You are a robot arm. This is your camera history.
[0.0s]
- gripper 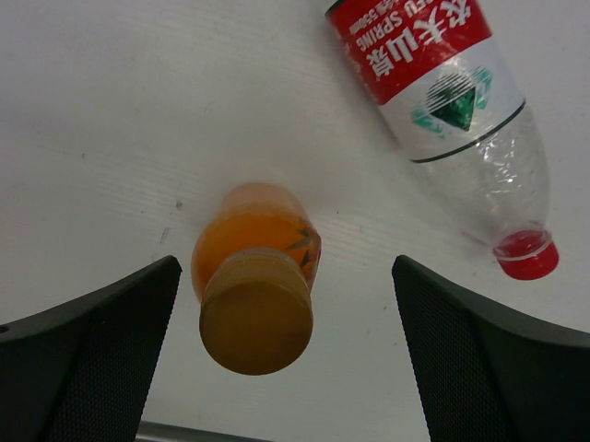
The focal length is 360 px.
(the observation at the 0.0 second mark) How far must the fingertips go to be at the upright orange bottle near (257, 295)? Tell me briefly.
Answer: Something like 3.2cm.
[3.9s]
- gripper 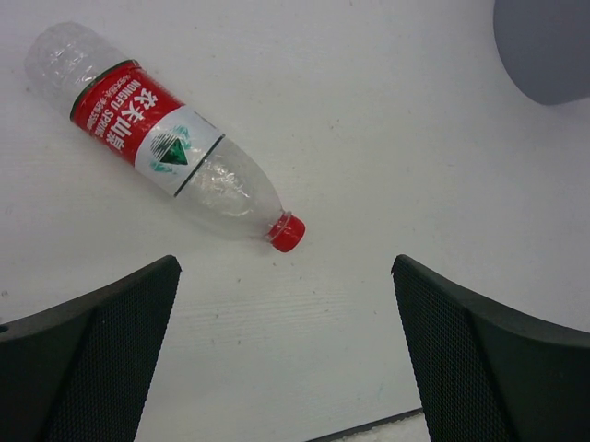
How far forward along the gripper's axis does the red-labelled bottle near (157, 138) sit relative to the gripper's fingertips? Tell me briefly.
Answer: 12.9cm in the pointing direction.
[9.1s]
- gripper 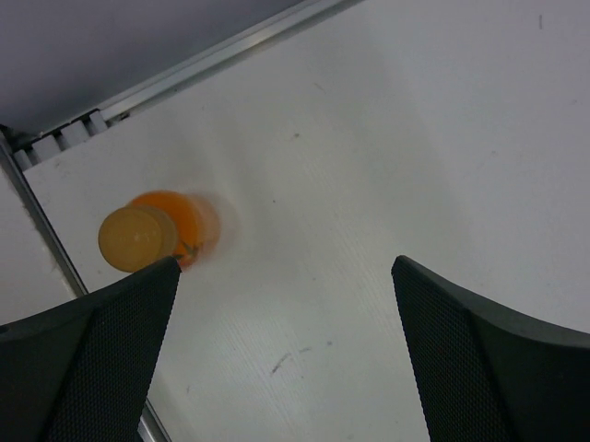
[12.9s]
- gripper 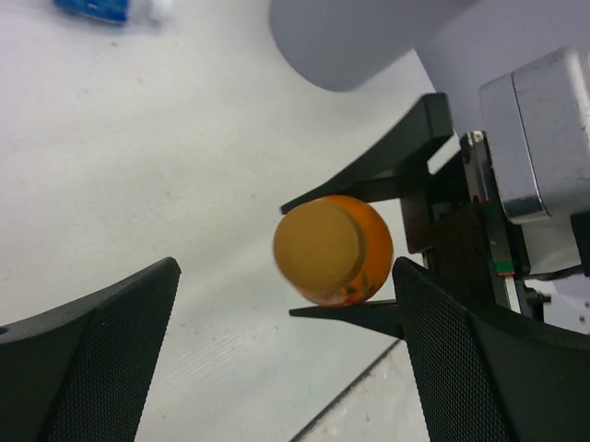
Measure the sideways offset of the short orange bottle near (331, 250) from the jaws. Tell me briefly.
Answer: That's 2.2cm right.
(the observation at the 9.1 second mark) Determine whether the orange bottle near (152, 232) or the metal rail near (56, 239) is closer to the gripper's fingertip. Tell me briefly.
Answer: The orange bottle — that one's closer.
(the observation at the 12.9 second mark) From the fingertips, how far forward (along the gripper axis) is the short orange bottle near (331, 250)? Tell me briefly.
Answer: It's 1.3cm.
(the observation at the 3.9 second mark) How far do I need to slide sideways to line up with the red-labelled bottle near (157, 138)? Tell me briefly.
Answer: 9.0cm left or so.
